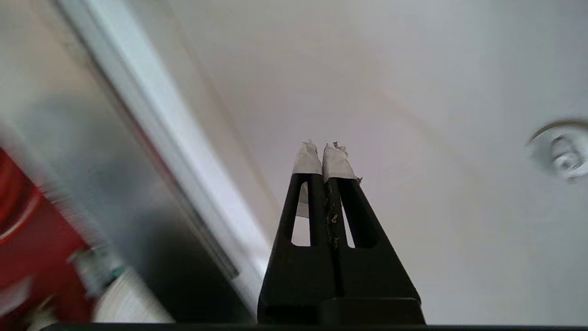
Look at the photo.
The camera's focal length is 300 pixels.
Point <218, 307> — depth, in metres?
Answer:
About 0.659 m from the camera.
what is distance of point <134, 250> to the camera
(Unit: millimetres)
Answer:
538 mm from the camera.
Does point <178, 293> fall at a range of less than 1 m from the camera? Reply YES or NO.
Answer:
YES
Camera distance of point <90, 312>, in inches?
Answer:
Around 23.3 in.
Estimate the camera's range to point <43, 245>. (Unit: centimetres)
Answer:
Its depth is about 60.8 cm.
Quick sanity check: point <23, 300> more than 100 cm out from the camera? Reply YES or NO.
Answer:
NO
